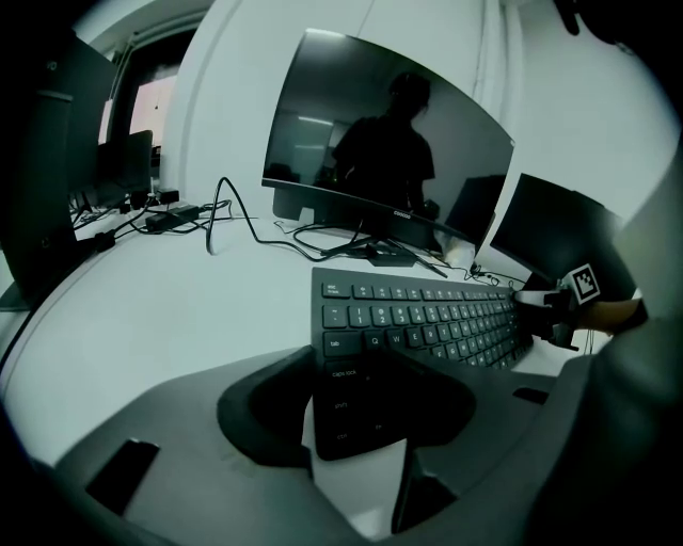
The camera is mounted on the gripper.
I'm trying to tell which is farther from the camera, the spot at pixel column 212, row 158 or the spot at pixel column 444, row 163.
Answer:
spot at pixel column 212, row 158
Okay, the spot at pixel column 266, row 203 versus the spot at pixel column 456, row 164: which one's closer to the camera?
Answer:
spot at pixel column 456, row 164
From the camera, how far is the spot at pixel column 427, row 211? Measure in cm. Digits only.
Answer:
35.4
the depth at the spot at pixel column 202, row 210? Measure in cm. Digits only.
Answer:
33.0
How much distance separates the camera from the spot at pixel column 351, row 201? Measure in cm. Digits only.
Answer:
32.2
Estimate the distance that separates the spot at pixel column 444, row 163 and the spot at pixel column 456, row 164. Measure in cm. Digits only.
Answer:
3.7
